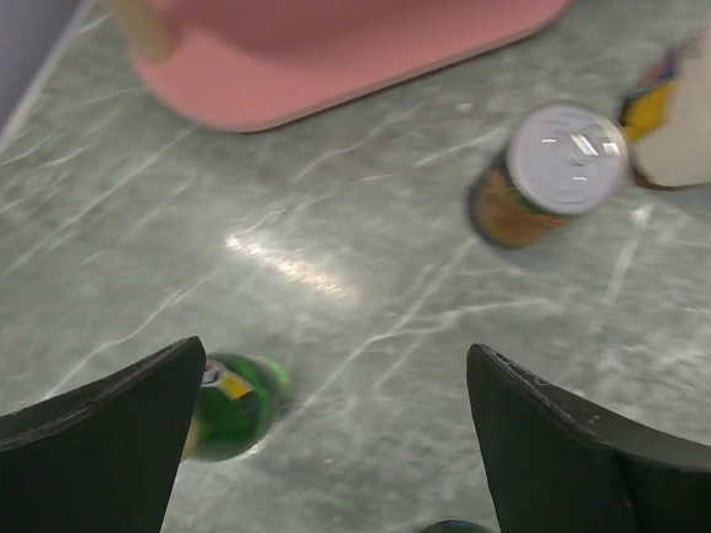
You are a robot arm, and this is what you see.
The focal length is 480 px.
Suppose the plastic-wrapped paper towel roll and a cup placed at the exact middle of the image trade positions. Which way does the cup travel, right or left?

Right.

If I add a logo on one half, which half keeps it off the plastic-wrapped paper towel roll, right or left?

Left.

